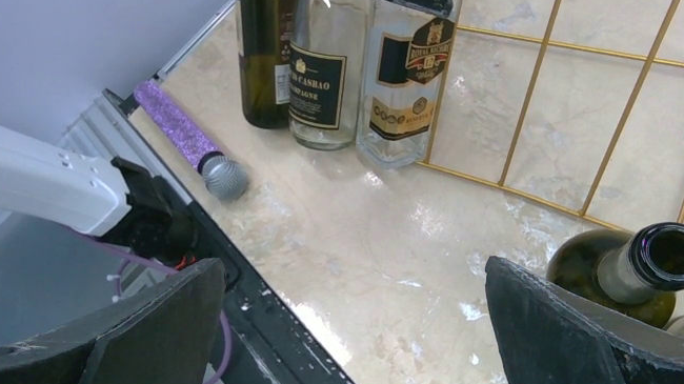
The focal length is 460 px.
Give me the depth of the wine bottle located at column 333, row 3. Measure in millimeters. 444
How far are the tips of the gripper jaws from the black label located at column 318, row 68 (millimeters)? 360
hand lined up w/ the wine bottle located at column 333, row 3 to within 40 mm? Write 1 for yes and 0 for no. 0
